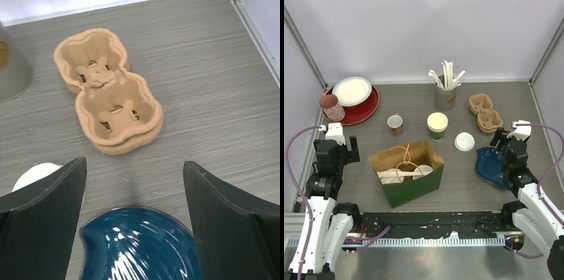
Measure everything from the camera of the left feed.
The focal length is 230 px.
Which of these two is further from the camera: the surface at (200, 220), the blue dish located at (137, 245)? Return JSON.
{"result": "blue dish located at (137, 245)"}

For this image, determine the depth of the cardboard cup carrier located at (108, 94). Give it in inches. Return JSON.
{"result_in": 12.9}

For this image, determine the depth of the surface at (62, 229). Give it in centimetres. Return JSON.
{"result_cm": 10.6}

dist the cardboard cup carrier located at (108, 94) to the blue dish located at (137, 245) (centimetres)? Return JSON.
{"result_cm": 20.4}

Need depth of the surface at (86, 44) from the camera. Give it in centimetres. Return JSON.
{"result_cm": 37.2}

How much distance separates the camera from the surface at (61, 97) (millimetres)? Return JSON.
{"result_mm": 396}

